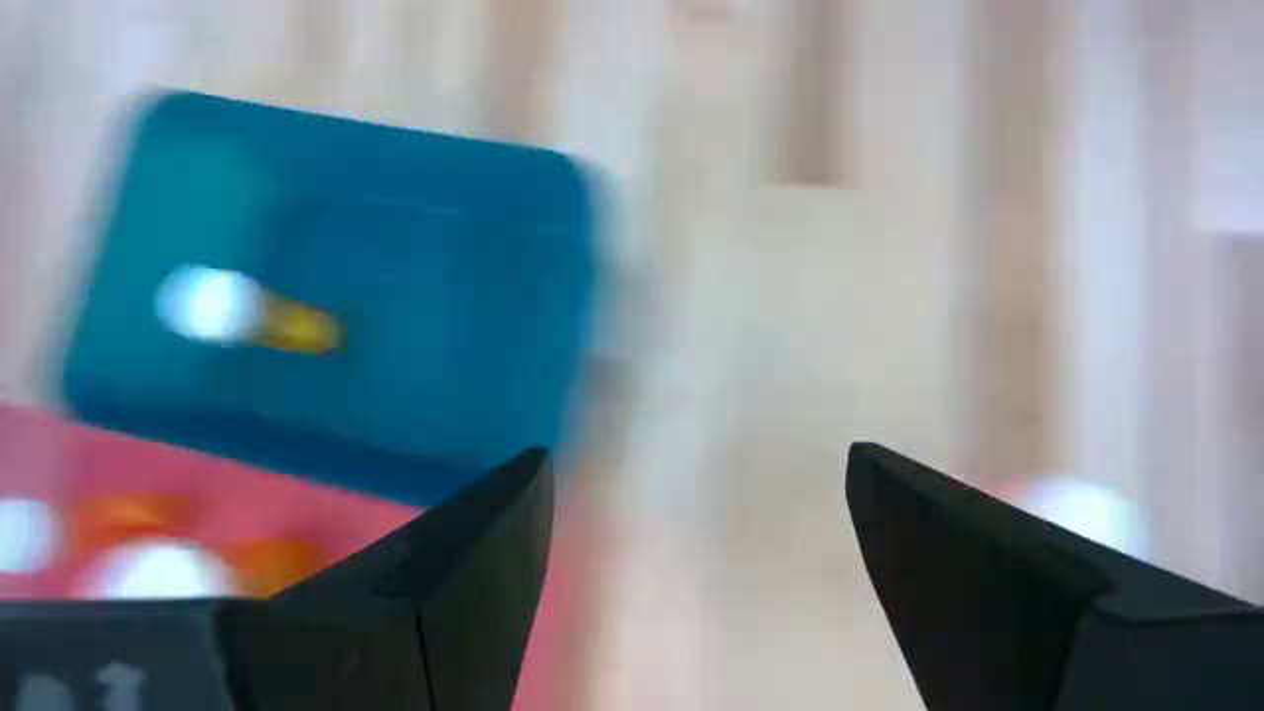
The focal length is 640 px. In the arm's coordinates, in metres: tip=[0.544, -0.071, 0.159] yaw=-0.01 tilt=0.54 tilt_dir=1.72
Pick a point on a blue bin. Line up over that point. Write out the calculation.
Blue bin: pixel (395, 257)
Spot straight below the gripper: (701, 479)
Offset right in the picture ≈ -0.135 m
Offset up in the picture ≈ 0.100 m
Picture right, in the arm's axes = (cos(yaw), sin(yaw)) = (cos(-0.01), sin(-0.01)) = (1.000, -0.010)
Picture up, in the arm's axes = (-sin(yaw), cos(yaw)) = (0.010, 1.000)
Move = offset right * picture right + offset up * picture up = -0.135 * (1.000, -0.010) + 0.100 * (0.010, 1.000) = (-0.134, 0.101) m
New position = tip + move = (0.544, -0.071) + (-0.134, 0.101) = (0.410, 0.030) m
Distance to move = sqrt((-0.134)^2 + 0.101^2) = 0.168 m
Lined up already (within 0.02 m)? 0.168 >= 0.02, so no
